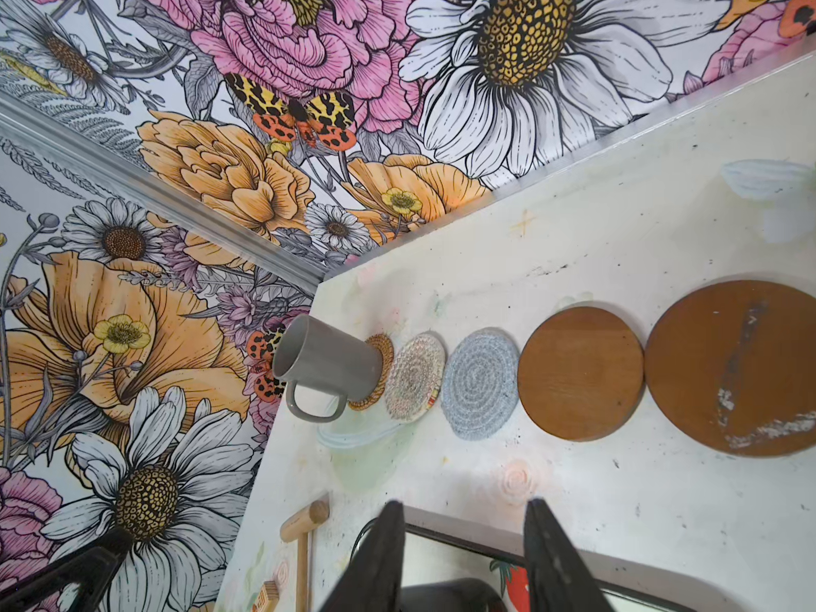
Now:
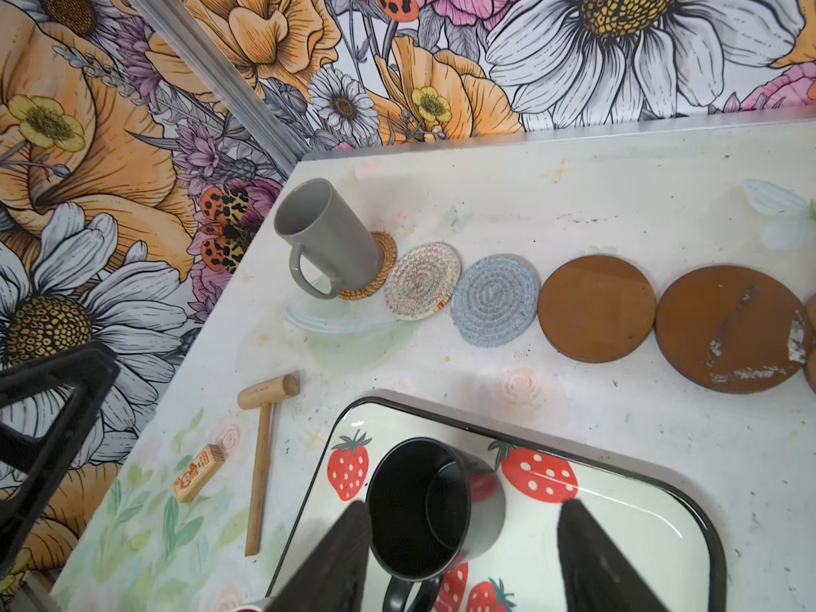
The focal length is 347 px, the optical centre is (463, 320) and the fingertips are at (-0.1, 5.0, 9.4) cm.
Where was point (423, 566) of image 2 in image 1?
out of view
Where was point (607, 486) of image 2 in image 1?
out of view
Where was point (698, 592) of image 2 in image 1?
out of view
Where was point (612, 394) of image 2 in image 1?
[616, 479]
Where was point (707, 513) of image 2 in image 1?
out of view
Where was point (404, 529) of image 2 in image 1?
out of view
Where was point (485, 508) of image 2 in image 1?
out of view
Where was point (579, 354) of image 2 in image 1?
[567, 434]
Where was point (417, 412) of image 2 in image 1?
[419, 532]
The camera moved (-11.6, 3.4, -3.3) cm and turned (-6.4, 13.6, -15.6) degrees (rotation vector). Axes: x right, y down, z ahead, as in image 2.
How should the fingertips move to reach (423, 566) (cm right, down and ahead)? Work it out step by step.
In image 1: out of view, so can't triangulate
Depth ≈ 24.6 cm
Right of the camera ≈ -2.8 cm
Down from the camera ≈ 16.3 cm
From the fingertips = (right, down, depth) - fingertips = (-2.8, 16.3, 24.6) - (-0.1, 5.0, 9.4) = (-2.7, 11.3, 15.2) cm
Between the fingers? no
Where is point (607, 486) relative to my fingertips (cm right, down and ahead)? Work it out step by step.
In image 1: out of view, so can't triangulate
Depth ≈ 27.9 cm
Right of the camera ≈ 11.6 cm
Down from the camera ≈ 12.5 cm
From the fingertips = (right, down, depth) - fingertips = (11.6, 12.5, 27.9) - (-0.1, 5.0, 9.4) = (11.7, 7.5, 18.5) cm
Between the fingers? no
